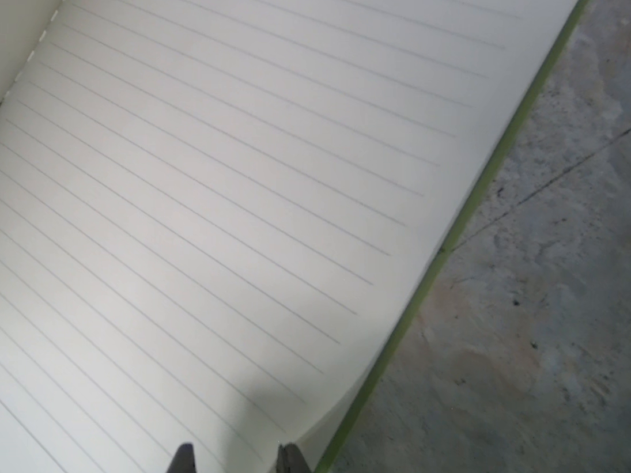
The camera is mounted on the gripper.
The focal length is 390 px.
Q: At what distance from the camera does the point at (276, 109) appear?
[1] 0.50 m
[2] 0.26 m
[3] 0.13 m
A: [3] 0.13 m
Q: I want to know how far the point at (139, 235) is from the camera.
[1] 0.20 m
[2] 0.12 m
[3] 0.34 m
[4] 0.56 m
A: [2] 0.12 m
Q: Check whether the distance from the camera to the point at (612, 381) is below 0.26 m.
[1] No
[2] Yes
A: [2] Yes
